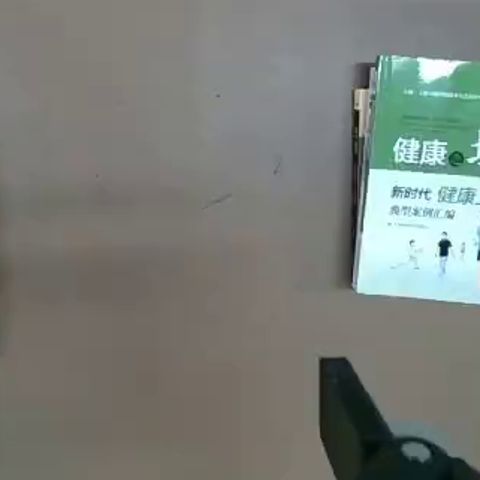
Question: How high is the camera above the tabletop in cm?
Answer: 62.0 centimeters

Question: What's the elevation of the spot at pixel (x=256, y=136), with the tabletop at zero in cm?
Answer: 0.0 centimeters

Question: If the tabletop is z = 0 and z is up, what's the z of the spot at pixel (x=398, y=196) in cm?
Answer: 3.9 centimeters

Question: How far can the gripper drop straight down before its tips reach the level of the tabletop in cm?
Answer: 46.9 centimeters

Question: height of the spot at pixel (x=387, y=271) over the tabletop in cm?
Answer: 3.8 centimeters

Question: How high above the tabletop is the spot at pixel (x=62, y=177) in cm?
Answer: 0.0 centimeters

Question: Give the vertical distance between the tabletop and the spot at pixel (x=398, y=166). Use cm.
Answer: 4.0 centimeters

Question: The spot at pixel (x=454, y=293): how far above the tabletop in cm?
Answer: 4.0 centimeters

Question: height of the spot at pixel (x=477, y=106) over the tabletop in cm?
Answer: 4.2 centimeters

